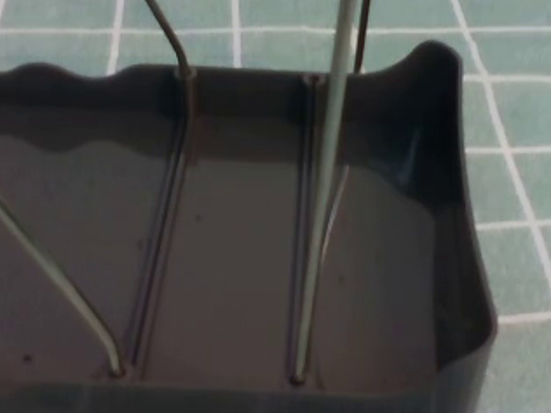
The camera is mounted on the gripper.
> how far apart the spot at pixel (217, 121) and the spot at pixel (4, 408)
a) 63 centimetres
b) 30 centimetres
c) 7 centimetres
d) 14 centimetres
d
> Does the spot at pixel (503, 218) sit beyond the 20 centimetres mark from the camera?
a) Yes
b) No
a
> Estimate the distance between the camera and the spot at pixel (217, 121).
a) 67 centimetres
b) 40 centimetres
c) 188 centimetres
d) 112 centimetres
b
